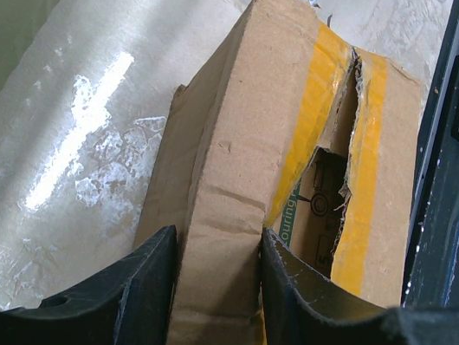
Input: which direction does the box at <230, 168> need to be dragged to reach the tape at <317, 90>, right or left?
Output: right
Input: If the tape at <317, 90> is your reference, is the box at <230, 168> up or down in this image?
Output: down
